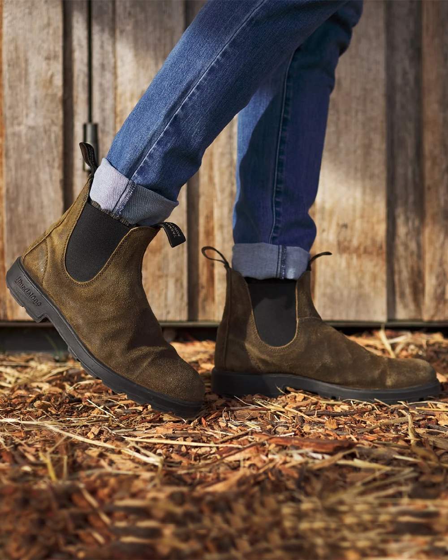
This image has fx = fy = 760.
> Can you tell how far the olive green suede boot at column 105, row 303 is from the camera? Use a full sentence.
The olive green suede boot at column 105, row 303 lies at roughly 90 cm from the camera.
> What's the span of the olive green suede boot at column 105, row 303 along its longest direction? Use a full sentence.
The longest measurement of the olive green suede boot at column 105, row 303 is around 27 cm.
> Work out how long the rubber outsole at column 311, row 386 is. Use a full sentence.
Taking its longest dimension, the rubber outsole at column 311, row 386 measures about 30 cm.
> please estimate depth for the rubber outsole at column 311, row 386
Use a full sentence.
The distance between the camera and the rubber outsole at column 311, row 386 comes out to 103 cm.
